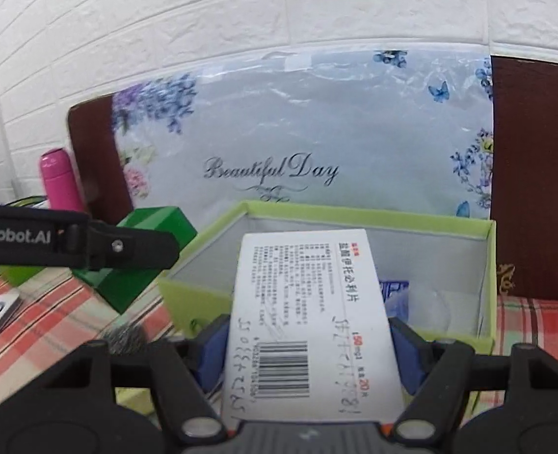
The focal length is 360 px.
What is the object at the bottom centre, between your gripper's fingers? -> A white medicine box
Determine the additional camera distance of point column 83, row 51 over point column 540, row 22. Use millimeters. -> 261 mm.
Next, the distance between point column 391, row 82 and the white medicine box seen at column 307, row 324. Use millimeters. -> 262 mm.
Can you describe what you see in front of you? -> A gripper is at a white medicine box with a barcode and Chinese text, in front of an open bin with yellow-green edges on a plaid cloth, with a floral "Beautiful Day" sheet and a white brick wall behind.
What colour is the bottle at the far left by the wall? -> Pink
